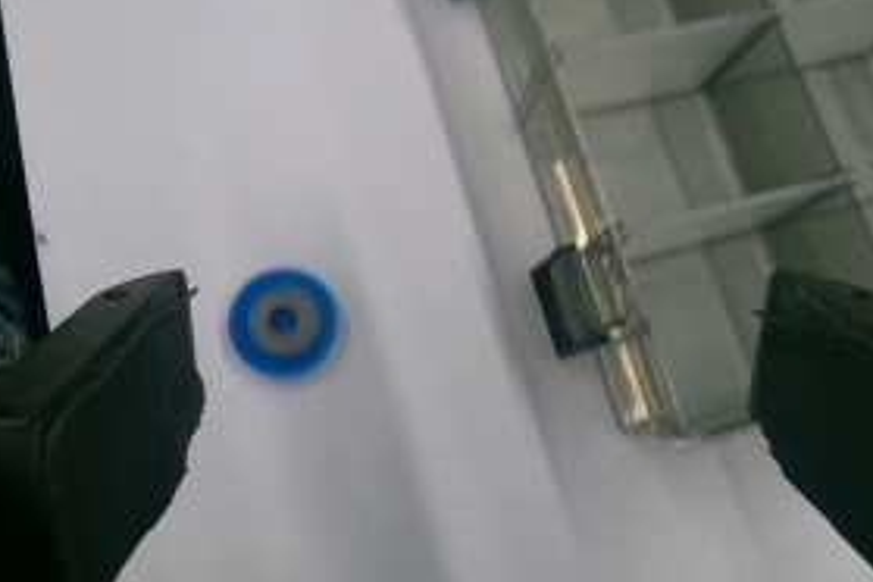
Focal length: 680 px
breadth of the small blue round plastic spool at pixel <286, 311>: 28 millimeters.
